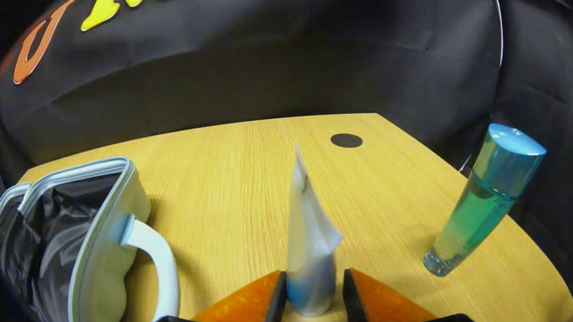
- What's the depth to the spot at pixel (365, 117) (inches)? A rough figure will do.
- About 17 inches
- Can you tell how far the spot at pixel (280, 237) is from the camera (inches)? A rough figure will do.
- About 7 inches
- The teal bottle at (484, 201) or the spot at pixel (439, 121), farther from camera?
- The spot at pixel (439, 121)
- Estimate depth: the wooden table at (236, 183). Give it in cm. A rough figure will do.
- About 26 centimeters
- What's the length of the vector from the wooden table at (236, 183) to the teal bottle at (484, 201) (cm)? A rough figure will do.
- About 24 centimeters
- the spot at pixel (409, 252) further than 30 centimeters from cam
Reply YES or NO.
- NO
